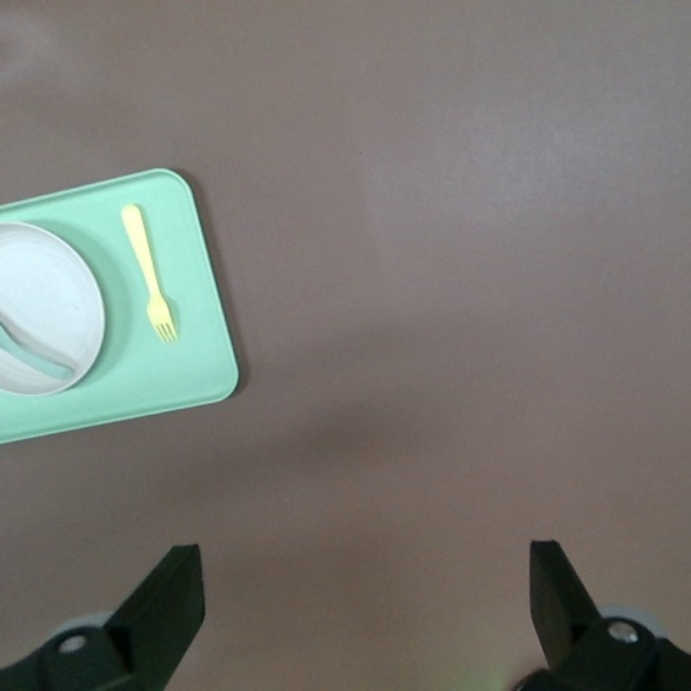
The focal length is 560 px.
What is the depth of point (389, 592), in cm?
68.6
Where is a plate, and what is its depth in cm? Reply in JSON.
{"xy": [17, 272], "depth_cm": 63.3}
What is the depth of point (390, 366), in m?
0.63
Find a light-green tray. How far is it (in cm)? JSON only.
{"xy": [143, 375], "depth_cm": 65.0}
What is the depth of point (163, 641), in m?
0.12
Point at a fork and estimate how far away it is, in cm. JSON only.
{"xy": [159, 310], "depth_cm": 63.3}
